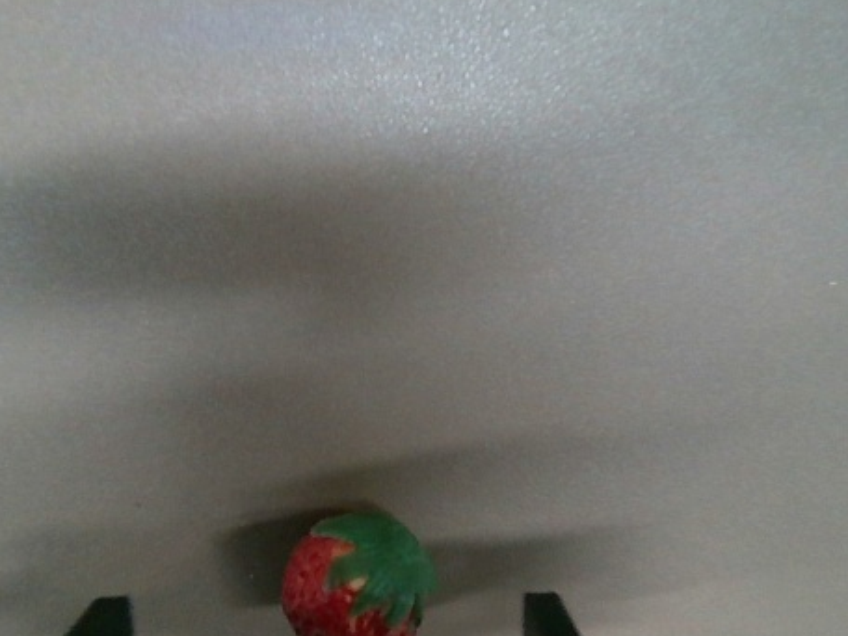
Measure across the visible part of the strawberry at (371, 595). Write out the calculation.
Real size ≈ 3.0 cm
Opposite edges: (291, 555), (420, 619)
Size in pixels = √((420 - 291)² + (619 - 555)²) = 144 px
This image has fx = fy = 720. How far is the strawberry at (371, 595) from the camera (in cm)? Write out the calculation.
Distance = focal length · real size / size in pixels = 720 · 3.0 / 144 = 15.0 cm
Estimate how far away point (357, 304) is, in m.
0.15
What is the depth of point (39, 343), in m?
0.15
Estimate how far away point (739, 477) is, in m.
0.16
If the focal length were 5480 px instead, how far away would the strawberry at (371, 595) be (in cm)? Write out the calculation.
Distance = focal length · real size / size in pixels = 5480 · 3.0 / 144 = 114.2 cm
